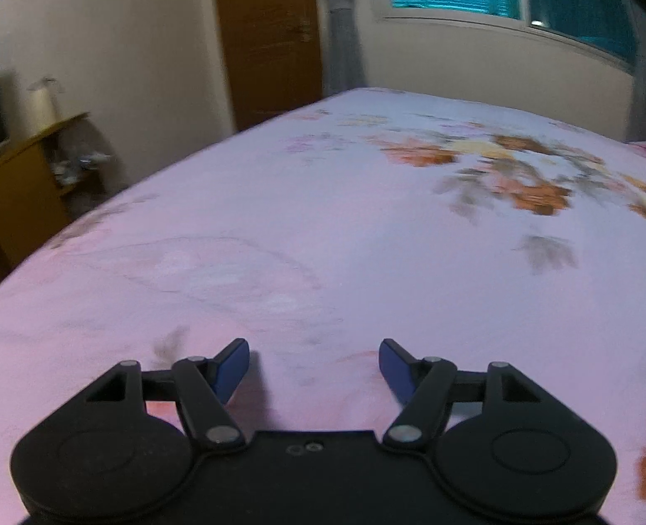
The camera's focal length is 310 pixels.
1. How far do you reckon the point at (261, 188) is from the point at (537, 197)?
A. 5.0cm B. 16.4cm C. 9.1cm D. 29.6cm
D
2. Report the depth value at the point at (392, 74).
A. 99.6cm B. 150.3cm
B
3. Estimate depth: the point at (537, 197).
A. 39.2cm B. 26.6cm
B
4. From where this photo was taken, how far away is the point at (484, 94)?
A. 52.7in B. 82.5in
A
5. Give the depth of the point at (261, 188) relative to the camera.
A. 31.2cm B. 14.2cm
A
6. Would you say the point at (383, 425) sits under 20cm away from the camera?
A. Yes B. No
A
